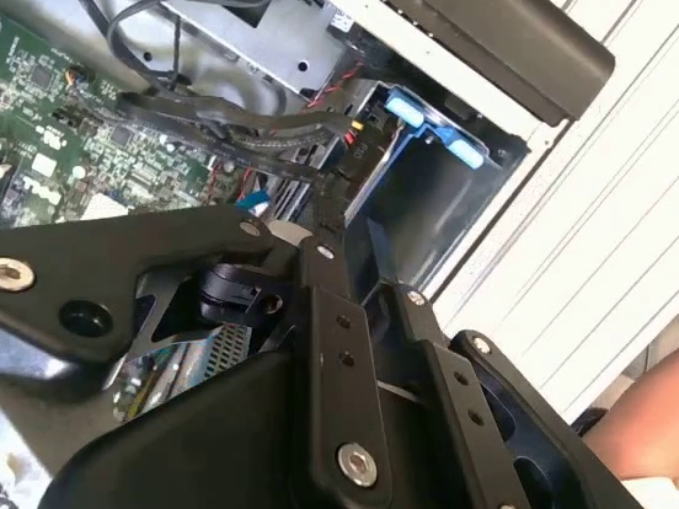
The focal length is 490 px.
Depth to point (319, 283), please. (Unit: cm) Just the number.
10.8

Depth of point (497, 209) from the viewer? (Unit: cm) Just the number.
21.0

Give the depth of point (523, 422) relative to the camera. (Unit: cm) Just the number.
10.1

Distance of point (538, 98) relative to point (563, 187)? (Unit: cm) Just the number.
22.2

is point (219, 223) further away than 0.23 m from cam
no

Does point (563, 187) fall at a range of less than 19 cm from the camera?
no

